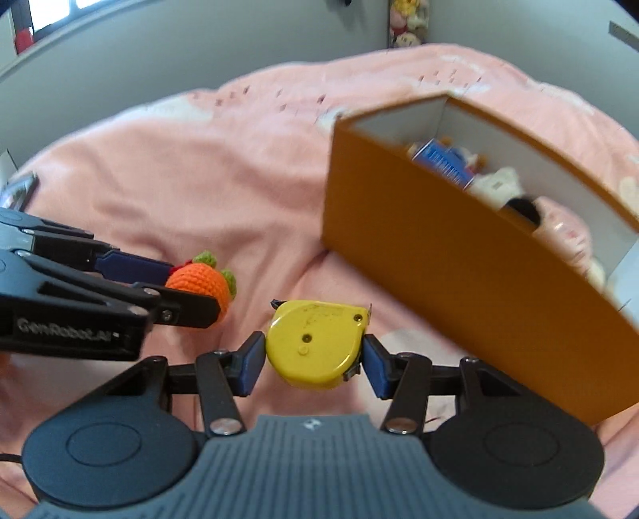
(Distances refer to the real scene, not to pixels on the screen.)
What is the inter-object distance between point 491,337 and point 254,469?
0.653 feet

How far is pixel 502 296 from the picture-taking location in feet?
0.533

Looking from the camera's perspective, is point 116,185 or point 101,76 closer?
point 116,185

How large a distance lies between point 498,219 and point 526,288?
1.89 inches

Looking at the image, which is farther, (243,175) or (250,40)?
(250,40)

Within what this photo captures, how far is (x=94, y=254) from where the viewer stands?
137 mm

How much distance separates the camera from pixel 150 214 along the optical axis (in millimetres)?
199

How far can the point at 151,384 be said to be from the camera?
69 millimetres

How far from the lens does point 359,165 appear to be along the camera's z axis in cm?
18.7

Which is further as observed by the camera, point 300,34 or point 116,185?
point 300,34

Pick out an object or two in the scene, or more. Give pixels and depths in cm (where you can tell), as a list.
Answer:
- yellow tape measure (315,343): 13.0 cm
- blue pack (439,161)

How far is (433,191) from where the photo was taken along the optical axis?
0.526ft

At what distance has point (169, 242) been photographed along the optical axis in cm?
20.0

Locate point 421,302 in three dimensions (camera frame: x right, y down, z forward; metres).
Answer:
(0.081, 0.025, 0.217)

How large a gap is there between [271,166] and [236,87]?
0.366 metres

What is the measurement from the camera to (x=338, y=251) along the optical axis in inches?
10.02

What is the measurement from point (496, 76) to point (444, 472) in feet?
3.359

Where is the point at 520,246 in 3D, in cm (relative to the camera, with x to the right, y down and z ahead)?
(11.5, -1.3, 13.8)
